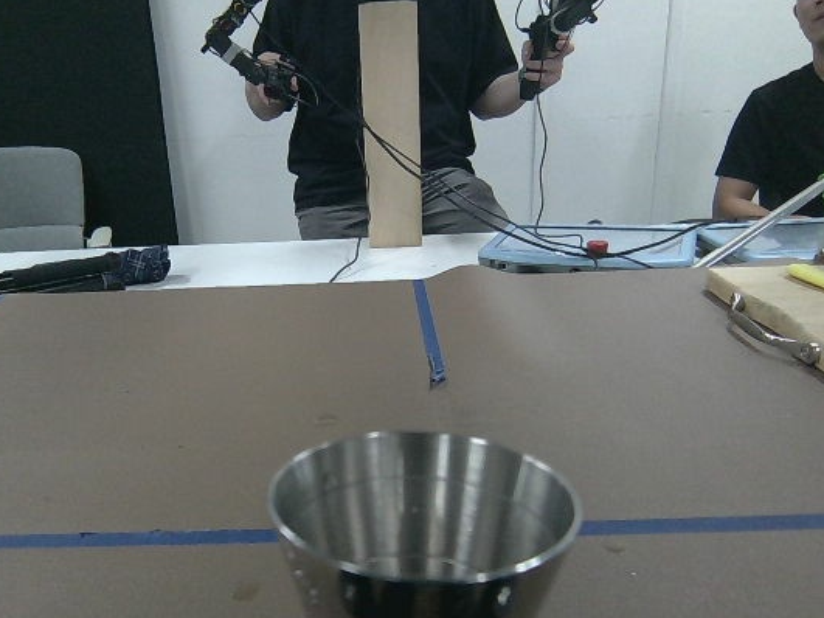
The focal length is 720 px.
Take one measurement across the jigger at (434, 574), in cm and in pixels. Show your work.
True size ≈ 5.7 cm
Edge pixels: (292, 574), (553, 574)
Size in pixels = 553 - 292 = 261 px
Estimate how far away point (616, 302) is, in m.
0.59
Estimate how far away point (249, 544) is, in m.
0.31
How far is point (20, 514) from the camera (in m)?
0.34
